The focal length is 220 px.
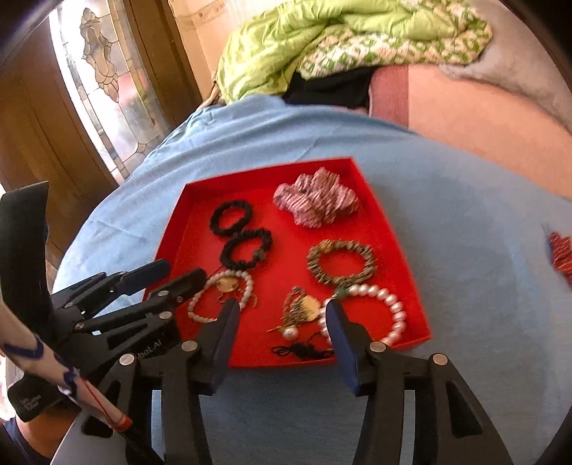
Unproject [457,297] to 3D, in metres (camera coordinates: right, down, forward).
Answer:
(0.166, 0.049, 0.155)

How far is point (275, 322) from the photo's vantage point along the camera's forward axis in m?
0.177

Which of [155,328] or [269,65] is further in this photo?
[269,65]

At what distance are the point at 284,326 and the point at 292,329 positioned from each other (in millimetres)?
10

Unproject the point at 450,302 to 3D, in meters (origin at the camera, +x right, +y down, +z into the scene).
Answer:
(0.156, 0.051, 0.155)

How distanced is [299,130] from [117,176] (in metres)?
0.803

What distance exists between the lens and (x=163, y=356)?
70 millimetres

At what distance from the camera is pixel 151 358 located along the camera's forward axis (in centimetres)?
6.7

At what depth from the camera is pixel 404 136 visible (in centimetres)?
36.4

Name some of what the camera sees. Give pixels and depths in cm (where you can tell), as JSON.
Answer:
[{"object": "white pearl bracelet", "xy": [378, 311]}, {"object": "tag", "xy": [300, 307], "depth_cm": 17.9}, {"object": "small black cord", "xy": [300, 350]}]

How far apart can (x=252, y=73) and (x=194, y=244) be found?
0.503 meters

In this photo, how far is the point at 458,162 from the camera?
0.944ft

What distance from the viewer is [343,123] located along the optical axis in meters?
0.409

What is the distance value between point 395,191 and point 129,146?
3.276 ft

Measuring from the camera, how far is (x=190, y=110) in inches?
34.95

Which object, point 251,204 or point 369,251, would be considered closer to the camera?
point 369,251

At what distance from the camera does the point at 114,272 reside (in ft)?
0.810

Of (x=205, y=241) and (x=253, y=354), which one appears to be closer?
(x=253, y=354)
